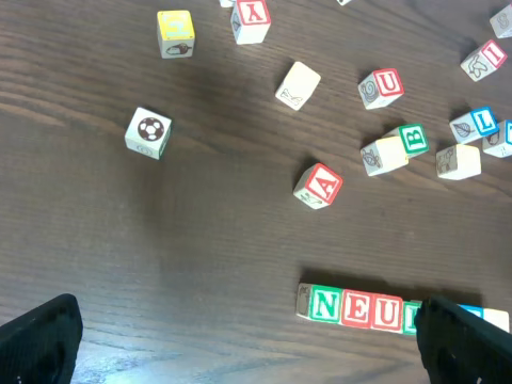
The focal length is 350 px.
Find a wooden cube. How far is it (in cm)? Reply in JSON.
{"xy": [485, 59], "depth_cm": 40.3}
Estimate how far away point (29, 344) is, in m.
0.076
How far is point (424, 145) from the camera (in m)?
0.353
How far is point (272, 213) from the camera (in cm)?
33.3
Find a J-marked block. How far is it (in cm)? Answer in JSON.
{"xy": [293, 92], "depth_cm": 33.8}
